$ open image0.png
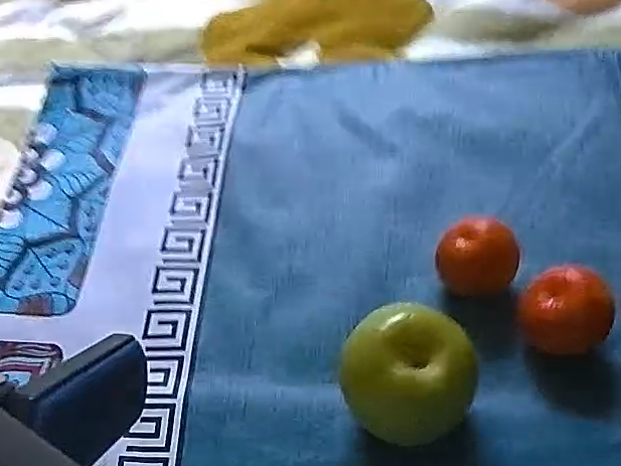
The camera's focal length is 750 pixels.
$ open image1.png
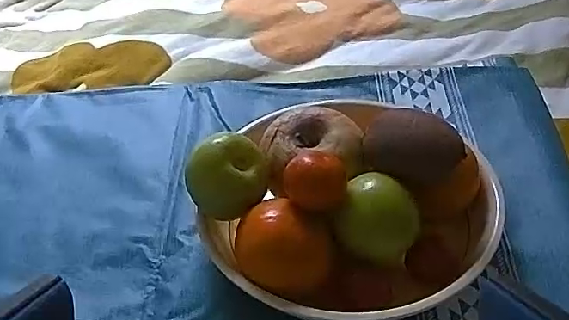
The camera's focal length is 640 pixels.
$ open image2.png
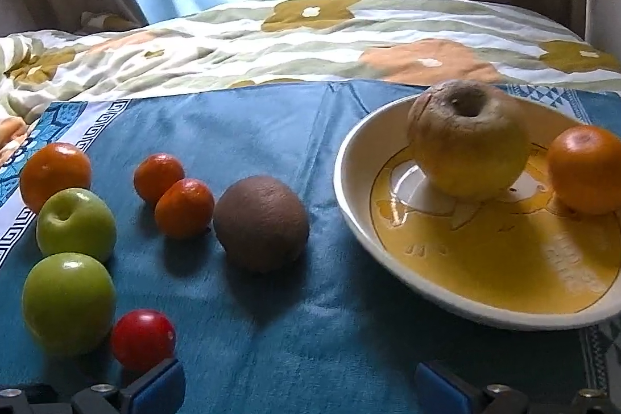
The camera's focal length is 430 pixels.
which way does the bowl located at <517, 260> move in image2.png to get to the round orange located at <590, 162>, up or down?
up
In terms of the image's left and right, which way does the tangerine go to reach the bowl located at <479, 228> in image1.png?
right
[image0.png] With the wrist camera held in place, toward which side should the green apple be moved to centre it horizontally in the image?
left
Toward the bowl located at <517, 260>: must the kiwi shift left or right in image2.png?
right
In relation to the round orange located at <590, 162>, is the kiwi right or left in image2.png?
left
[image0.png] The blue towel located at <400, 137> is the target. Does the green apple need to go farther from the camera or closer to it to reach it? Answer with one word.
farther
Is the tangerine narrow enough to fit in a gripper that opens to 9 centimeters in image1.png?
yes
